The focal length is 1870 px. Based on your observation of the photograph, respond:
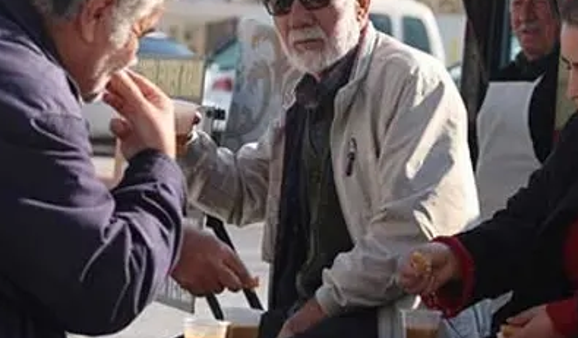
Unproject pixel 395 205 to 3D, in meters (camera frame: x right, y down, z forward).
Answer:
(0.24, 0.08, 4.23)

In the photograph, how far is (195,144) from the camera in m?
4.79

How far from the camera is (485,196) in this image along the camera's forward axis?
5700 millimetres

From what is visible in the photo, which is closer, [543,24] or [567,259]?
[567,259]

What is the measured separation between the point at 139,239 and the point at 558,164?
1587 mm

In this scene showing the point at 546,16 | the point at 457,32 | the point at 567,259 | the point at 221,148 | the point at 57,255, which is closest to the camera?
the point at 57,255

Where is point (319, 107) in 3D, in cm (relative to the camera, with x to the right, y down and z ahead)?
(7, -15, 448)

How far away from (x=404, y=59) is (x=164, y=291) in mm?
889

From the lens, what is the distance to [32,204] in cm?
273

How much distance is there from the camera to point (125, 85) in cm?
318

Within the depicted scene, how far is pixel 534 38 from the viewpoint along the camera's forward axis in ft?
19.6

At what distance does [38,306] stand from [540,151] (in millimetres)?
2973

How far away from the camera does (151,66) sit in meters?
5.30

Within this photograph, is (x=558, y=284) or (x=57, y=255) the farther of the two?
(x=558, y=284)

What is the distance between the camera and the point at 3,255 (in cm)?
274

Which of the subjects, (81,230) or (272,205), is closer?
(81,230)

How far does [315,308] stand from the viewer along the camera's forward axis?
4.27 meters

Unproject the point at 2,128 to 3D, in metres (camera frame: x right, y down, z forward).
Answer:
(-0.42, -0.06, 2.72)

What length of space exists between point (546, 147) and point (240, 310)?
2.17 m

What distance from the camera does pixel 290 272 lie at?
4.58 m

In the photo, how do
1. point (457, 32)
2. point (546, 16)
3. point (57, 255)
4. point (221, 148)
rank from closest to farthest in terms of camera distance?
point (57, 255), point (221, 148), point (546, 16), point (457, 32)

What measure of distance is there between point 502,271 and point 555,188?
0.76ft

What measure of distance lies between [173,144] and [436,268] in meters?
1.06
